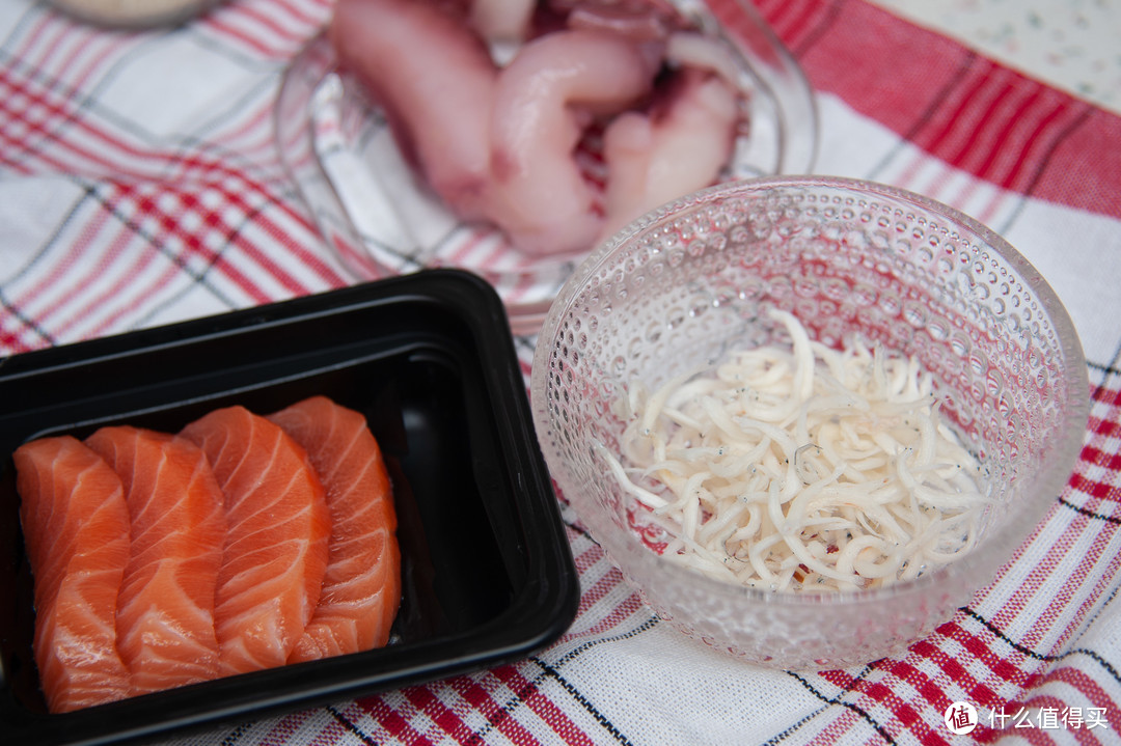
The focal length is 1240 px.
Which sits closer to the camera, the raw squid at x=556, y=131 or the salmon sashimi slice at x=74, y=568, in this frame?
1: the salmon sashimi slice 2: the raw squid
Answer: 1
For the log: distance between the raw squid at x=556, y=131 and the raw salmon fillet at x=264, y=536?
1: 53.8 centimeters 2: 98.9 centimeters 3: 16.0 centimeters 4: 29.3 centimeters
Answer: 3
